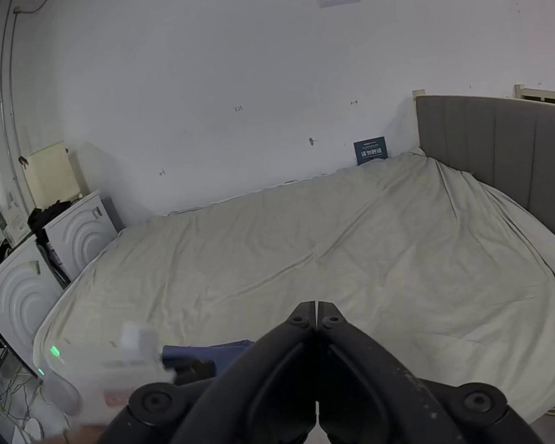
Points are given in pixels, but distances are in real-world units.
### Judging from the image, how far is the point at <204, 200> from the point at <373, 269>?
120.7 cm

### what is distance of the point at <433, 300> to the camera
34.6 cm

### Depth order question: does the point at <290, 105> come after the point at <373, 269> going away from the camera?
yes

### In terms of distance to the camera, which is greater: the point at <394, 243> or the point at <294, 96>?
the point at <294, 96>

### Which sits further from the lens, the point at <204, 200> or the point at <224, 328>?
the point at <204, 200>

